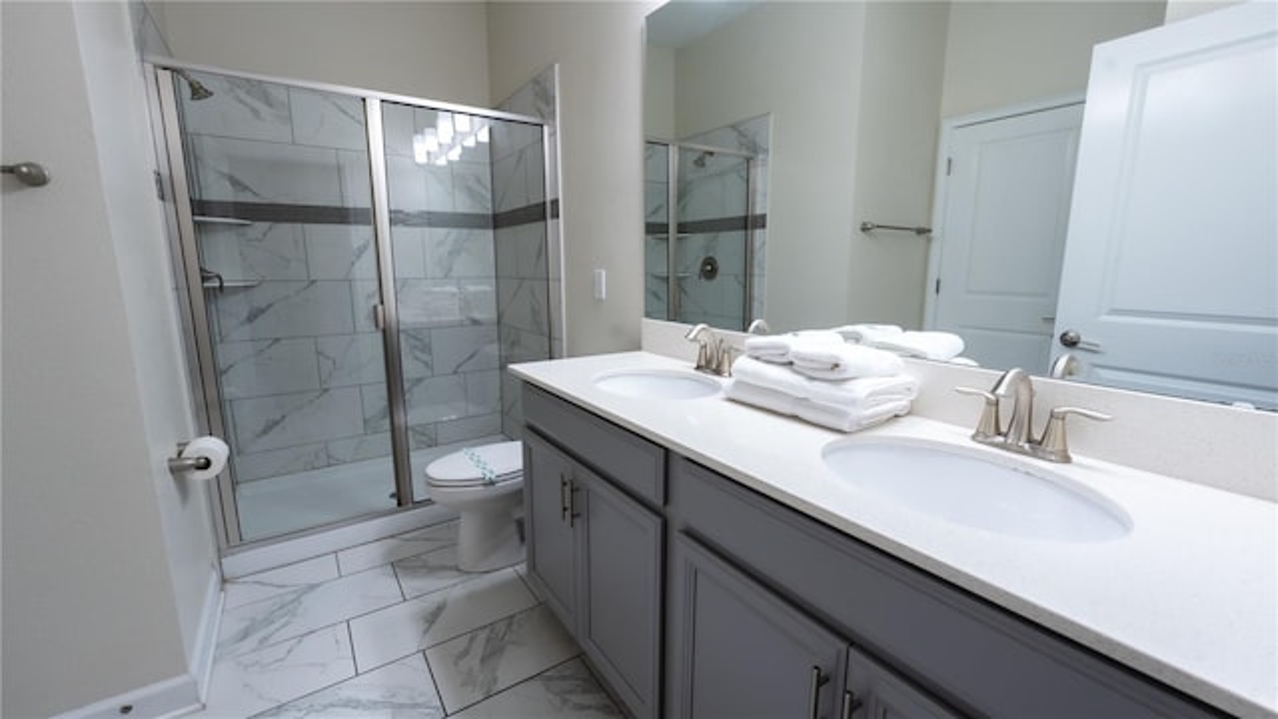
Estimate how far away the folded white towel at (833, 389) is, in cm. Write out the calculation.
Edges: (732, 377), (917, 392)
Actual size ≈ 39.1 cm
Size in pixels = √((917 − 732)² + (392 − 377)²) = 186 px
Focal length ≈ 520 px
Depth = focal length × actual size ÷ size in pixels = 520 × 39.1 ÷ 186 = 109.3 cm
